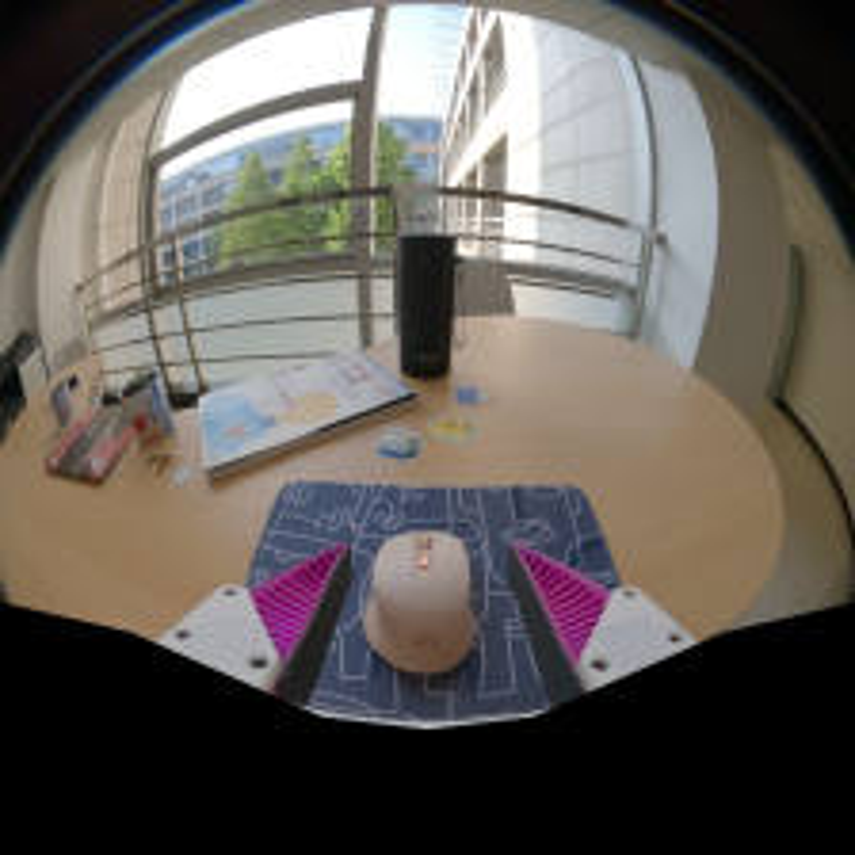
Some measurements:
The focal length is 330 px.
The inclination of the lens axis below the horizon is 35°.
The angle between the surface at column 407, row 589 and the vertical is 83°.
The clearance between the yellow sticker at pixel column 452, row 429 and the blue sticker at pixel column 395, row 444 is 2.4 centimetres.
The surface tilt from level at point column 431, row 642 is 50°.
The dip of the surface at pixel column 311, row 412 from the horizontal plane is 2°.
